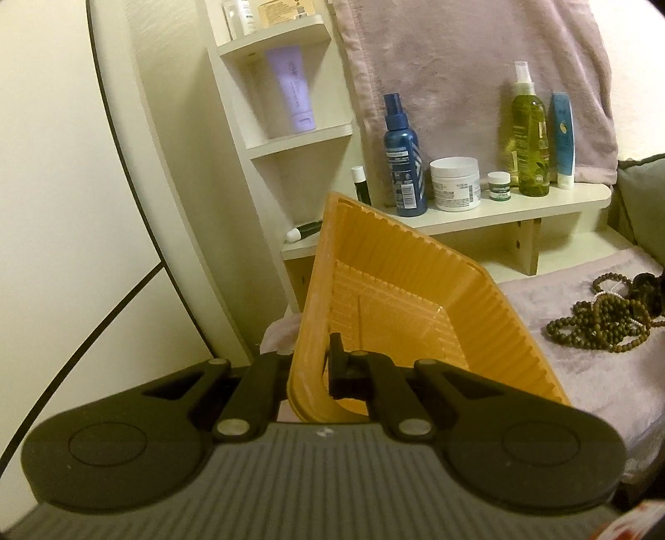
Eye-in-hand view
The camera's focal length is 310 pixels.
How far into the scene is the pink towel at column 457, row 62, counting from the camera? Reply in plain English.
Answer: The depth at the pink towel at column 457, row 62 is 0.307 m.
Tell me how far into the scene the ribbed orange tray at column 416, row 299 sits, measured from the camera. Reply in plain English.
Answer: The ribbed orange tray at column 416, row 299 has a depth from the camera of 0.340 m.
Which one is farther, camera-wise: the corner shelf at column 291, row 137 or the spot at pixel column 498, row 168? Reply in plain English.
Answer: Between the corner shelf at column 291, row 137 and the spot at pixel column 498, row 168, the greater distance from the camera belongs to the spot at pixel column 498, row 168.
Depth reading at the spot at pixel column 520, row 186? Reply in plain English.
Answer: The distance between the lens and the spot at pixel column 520, row 186 is 0.351 m.
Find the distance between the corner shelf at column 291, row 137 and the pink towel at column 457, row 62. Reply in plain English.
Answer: The real-world distance between the corner shelf at column 291, row 137 and the pink towel at column 457, row 62 is approximately 0.236 m.
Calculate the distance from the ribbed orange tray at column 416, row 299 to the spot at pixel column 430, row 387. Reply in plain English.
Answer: The spot at pixel column 430, row 387 lies at a distance from the ribbed orange tray at column 416, row 299 of about 0.272 m.
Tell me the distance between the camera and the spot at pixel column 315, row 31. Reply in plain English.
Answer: The distance between the lens and the spot at pixel column 315, row 31 is 0.275 m.
